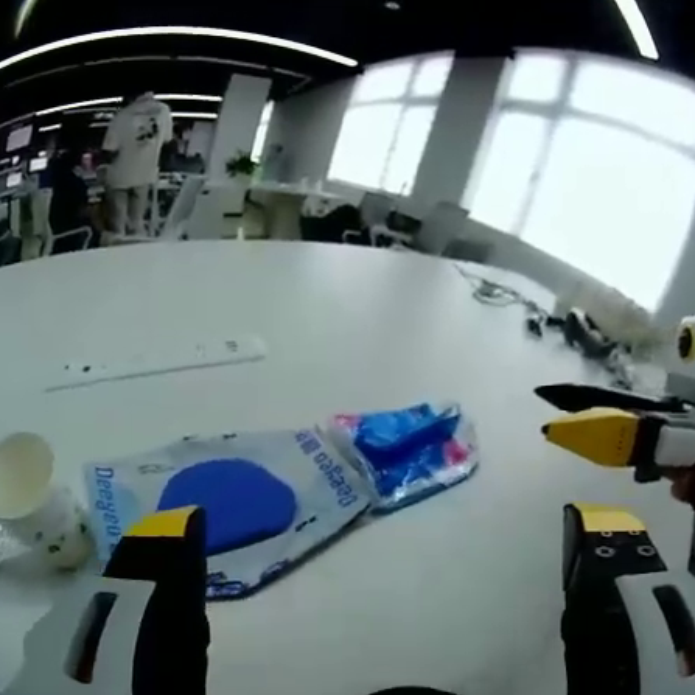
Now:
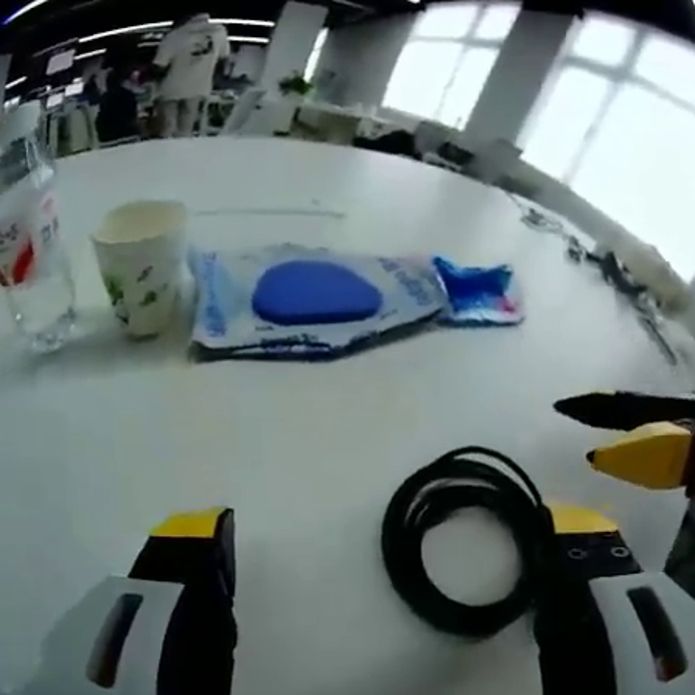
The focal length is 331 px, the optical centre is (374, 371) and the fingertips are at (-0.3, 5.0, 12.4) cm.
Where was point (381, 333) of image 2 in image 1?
[297, 560]
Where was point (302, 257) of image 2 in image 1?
[206, 456]
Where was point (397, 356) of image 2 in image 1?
[320, 575]
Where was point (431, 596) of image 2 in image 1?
out of view
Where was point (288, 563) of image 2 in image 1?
out of view
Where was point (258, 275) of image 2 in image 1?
[161, 490]
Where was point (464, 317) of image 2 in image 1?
[400, 497]
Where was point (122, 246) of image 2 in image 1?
[12, 518]
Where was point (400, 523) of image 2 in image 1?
out of view
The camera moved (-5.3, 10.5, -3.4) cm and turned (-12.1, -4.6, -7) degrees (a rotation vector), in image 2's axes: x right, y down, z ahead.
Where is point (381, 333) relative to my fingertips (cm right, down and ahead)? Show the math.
In image 1: (297, 560)
Lens distortion: too large to triangulate
Estimated depth ≈ 26.0 cm
Right of the camera = (x - centre x) · depth / focal length = (381 - 374) · 26.0 / 331 = 0.5 cm
Down from the camera = (y - centre y) · depth / focal length = (333 - 371) · 26.0 / 331 = -3.0 cm
From the fingertips = (right, down, depth) - fingertips = (0.5, -3.0, 26.0) - (-0.3, 5.0, 12.4) = (0.8, -8.0, 13.6) cm
Between the fingers? no
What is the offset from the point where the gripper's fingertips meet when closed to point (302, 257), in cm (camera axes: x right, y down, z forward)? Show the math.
In image 1: (206, 456)
Lens distortion: too large to triangulate
Estimated depth ≈ 28.6 cm
Right of the camera ≈ -6.6 cm
Down from the camera ≈ -10.5 cm
From the fingertips = (right, down, depth) - fingertips = (-6.6, -10.5, 28.6) - (-0.3, 5.0, 12.4) = (-6.3, -15.5, 16.2) cm
Between the fingers? no
